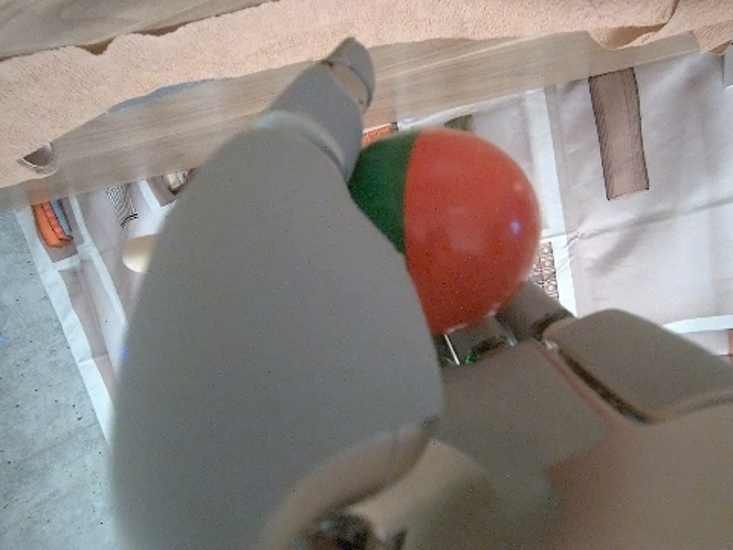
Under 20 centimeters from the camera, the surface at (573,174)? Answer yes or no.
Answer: no
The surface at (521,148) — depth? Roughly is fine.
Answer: Roughly 47 centimeters.
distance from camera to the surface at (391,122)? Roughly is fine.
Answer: 51 centimeters from the camera.
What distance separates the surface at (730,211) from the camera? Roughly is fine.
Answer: The surface at (730,211) sits about 40 centimeters away.
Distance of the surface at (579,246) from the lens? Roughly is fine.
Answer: Around 46 centimeters.
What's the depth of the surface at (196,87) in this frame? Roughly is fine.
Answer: It's about 31 centimeters away.
